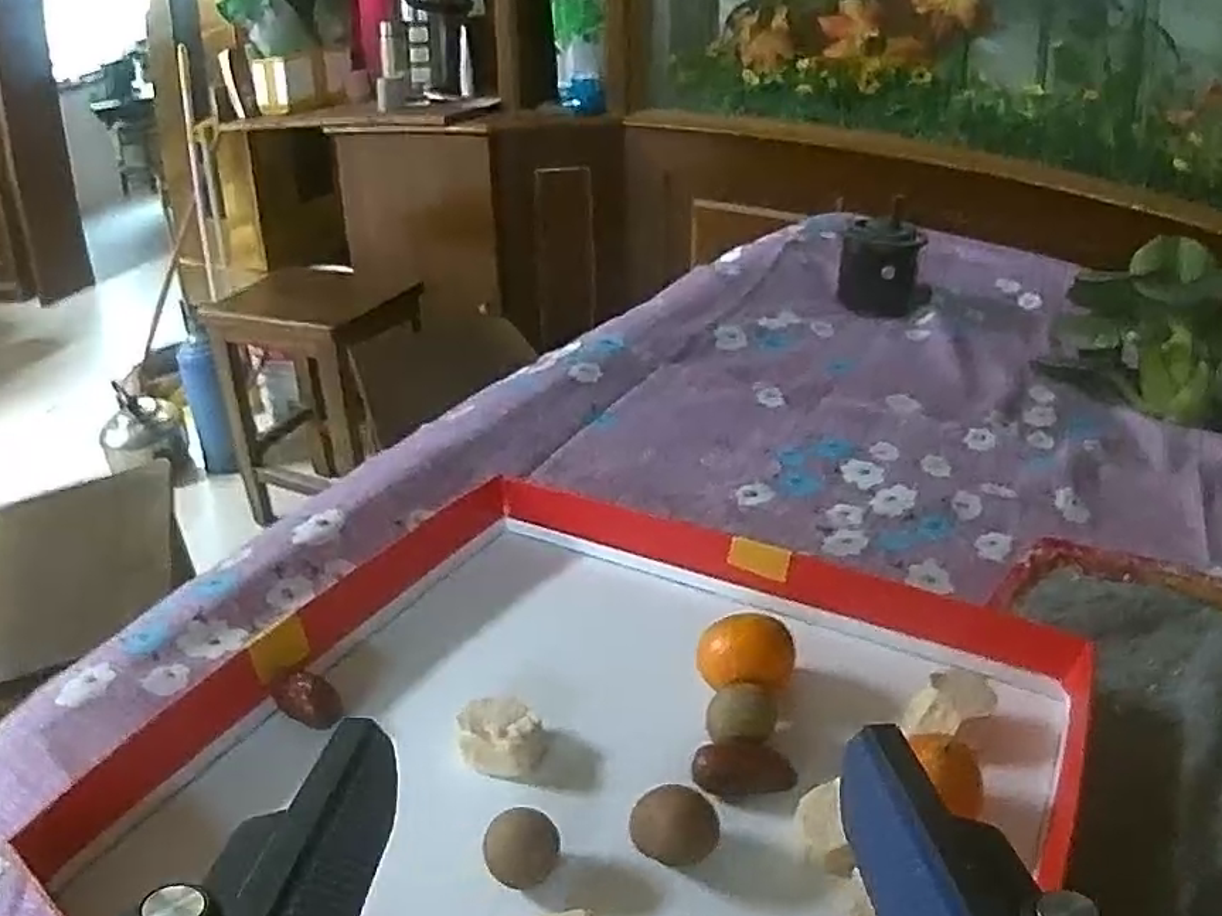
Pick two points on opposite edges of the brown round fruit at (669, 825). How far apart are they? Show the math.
Real span ≈ 2.4 cm
Endpoints: (629, 825), (717, 825)
Span in pixels = 717 - 629 = 88 px
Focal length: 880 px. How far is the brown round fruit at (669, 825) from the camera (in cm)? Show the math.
Distance = focal length × real span / span in pixels = 880 × 2.4 / 88 = 24.0 cm
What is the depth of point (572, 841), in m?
0.245
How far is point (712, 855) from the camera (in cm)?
23.9
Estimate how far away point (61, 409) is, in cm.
217.1
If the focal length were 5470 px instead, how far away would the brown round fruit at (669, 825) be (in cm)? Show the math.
Distance = focal length × real span / span in pixels = 5470 × 2.4 / 88 = 149.2 cm
